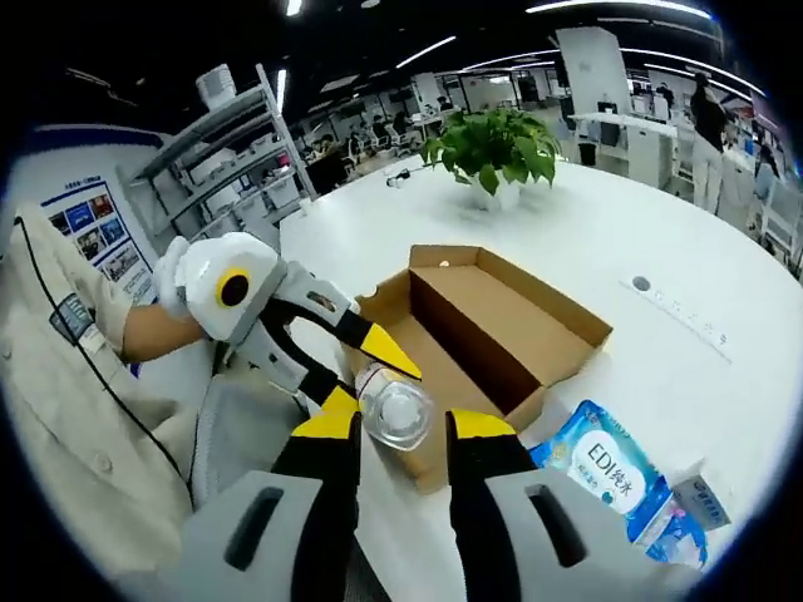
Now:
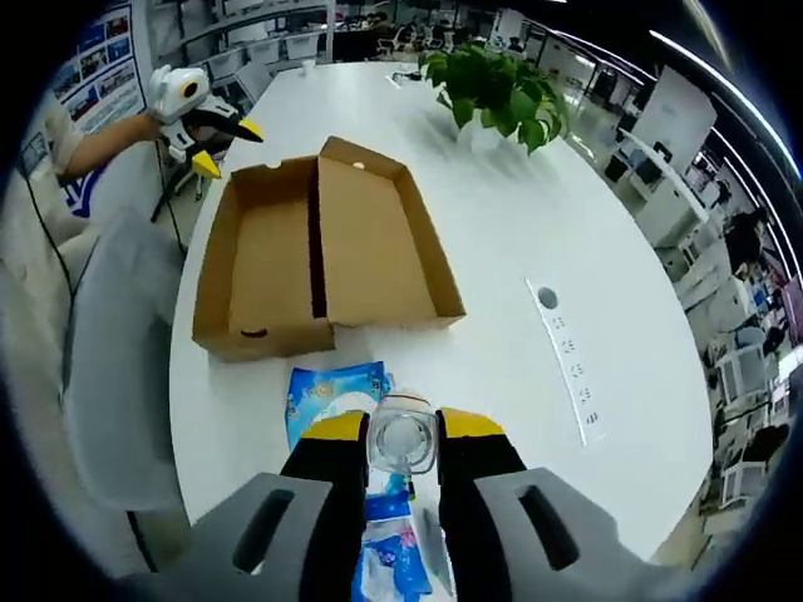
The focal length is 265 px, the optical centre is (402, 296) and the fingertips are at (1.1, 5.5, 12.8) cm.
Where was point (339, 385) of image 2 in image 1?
[568, 440]
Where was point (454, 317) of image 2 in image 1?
[606, 337]
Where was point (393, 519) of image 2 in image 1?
[663, 506]
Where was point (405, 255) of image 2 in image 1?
[532, 314]
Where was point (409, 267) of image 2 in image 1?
[545, 321]
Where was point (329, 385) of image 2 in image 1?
[561, 444]
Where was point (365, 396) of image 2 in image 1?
[592, 433]
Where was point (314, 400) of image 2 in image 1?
[556, 465]
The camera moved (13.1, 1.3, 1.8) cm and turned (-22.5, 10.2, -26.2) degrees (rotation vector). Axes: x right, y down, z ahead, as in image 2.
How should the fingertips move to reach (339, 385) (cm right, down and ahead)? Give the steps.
Match in image 1: (568, 440)
Lens distortion: too large to triangulate
Estimated depth ≈ 25.5 cm
Right of the camera ≈ -6.5 cm
Down from the camera ≈ 9.1 cm
Offset = (right, down, depth) − fingertips = (-6.5, 9.1, 25.5) − (1.1, 5.5, 12.8) = (-7.6, 3.6, 12.7) cm
If I closed now, would that point be between the fingertips? no
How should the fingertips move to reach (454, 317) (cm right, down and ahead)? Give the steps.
Match in image 1: (606, 337)
Lens distortion: too large to triangulate
Estimated depth ≈ 29.8 cm
Right of the camera = (x − centre x) × depth ÷ focal length = (454 − 402) × 29.8 ÷ 265 = 5.8 cm
Down from the camera = (y − centre y) × depth ÷ focal length = (317 − 296) × 29.8 ÷ 265 = 2.4 cm
Offset = (right, down, depth) − fingertips = (5.8, 2.4, 29.8) − (1.1, 5.5, 12.8) = (4.7, -3.1, 17.0) cm
If I closed now, would that point be between the fingertips? no
